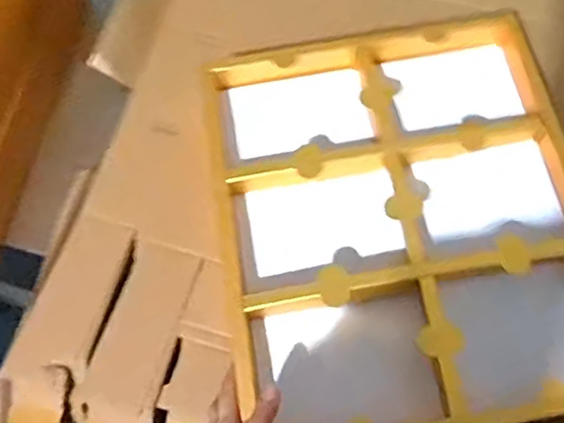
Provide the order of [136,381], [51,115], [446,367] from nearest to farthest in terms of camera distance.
1. [446,367]
2. [136,381]
3. [51,115]

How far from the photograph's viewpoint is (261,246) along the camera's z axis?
669 mm

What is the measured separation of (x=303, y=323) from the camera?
0.635 meters

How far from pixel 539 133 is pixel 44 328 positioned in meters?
0.585

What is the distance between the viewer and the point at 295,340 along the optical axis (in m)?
0.628

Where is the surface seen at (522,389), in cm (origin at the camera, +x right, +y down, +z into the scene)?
(22.6, 16.7, 57.0)

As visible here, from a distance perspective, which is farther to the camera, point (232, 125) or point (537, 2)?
point (537, 2)

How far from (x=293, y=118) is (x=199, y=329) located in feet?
0.860

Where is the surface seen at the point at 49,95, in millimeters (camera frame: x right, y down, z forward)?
(-321, -161, 896)

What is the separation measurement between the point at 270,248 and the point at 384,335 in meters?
0.151

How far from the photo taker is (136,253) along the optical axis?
73.9cm

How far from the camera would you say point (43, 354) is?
2.264 feet

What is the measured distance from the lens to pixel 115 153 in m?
0.789

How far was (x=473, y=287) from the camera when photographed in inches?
23.55

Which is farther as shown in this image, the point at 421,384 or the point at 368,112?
the point at 368,112

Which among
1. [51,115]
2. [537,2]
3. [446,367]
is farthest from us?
[51,115]

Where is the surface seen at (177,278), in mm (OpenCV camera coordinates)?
(-116, 76, 716)

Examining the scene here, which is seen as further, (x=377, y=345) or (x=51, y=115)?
(x=51, y=115)

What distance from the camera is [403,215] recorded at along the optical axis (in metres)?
0.637

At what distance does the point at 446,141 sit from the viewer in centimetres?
69.3

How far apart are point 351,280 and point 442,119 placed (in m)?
0.243

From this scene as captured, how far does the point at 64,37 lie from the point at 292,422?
0.626 m

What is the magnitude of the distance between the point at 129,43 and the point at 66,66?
95 millimetres
